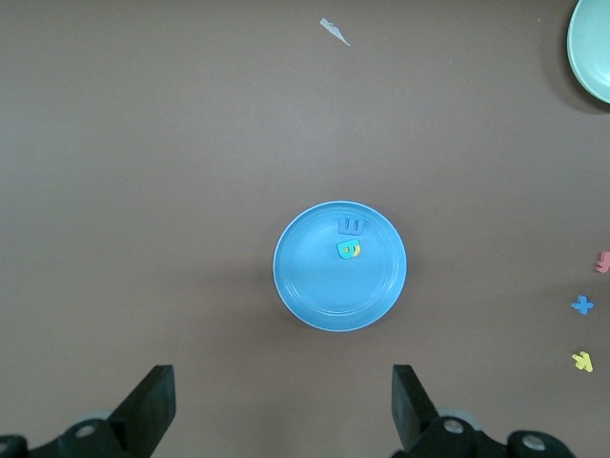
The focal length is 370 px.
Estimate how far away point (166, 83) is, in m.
0.538
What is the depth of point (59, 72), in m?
0.536
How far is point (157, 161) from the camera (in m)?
0.552
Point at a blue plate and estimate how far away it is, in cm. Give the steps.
Location: (339, 260)
Edge pixels: (274, 266), (406, 266)
Apparent size = 406 − 274 = 132 px
Real size ≈ 19.6 cm
Distance from the camera = focal length × real size ÷ apparent size = 370 × 19.6 ÷ 132 = 54.9 cm
